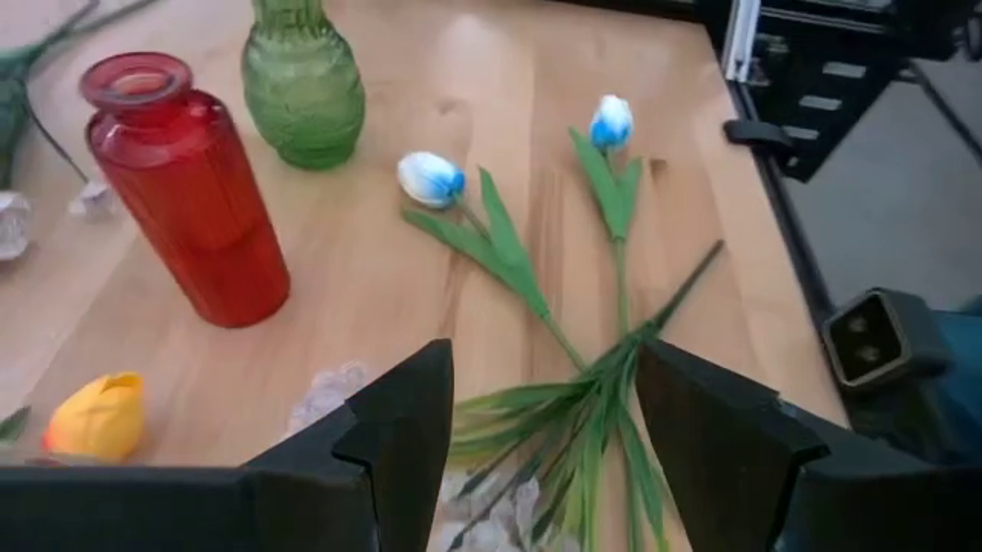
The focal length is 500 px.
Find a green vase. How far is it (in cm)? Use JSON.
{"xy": [304, 91], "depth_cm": 29.6}
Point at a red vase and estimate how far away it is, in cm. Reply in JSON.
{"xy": [161, 137], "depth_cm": 18.5}
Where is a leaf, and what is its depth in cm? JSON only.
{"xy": [591, 158], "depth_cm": 36.2}
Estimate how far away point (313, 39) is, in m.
0.290
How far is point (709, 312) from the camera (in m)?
0.312
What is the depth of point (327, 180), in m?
0.344
